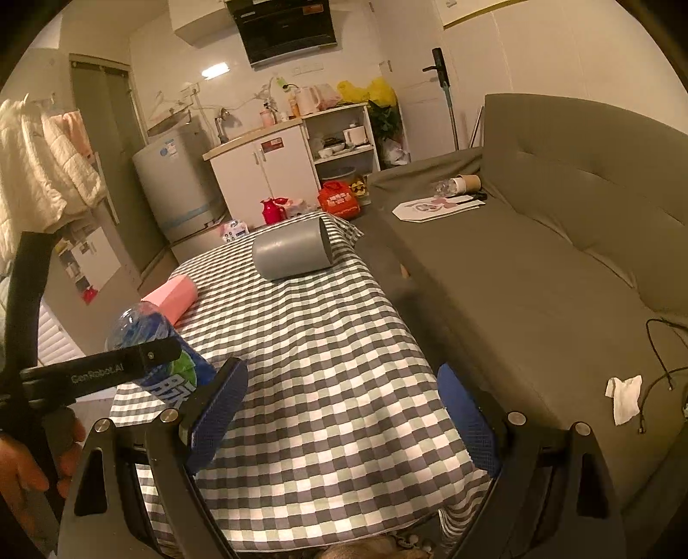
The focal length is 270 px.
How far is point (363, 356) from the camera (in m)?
0.232
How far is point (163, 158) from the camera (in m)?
1.379
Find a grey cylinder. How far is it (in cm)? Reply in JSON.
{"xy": [295, 249], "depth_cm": 34.1}
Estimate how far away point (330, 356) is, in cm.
24.3
